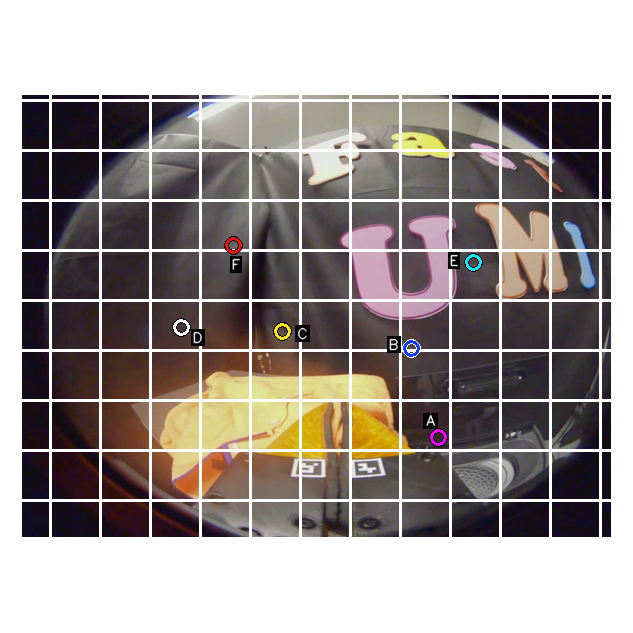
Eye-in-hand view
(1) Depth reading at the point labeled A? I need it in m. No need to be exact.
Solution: I'd say 0.28 meters.
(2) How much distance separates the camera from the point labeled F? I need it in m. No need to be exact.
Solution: About 0.51 meters.
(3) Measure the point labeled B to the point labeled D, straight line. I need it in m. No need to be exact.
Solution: About 0.62 meters, straight-line.
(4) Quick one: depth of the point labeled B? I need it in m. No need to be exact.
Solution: 0.50 meters from the camera.
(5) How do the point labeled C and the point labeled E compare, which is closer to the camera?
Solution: The point labeled E, I think.
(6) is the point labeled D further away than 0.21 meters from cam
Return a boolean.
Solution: True
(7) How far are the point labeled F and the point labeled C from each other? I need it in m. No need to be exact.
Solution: Close to 0.34 meters.
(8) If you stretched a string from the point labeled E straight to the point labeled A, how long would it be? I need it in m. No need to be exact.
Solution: Straight line: 0.47 meters.
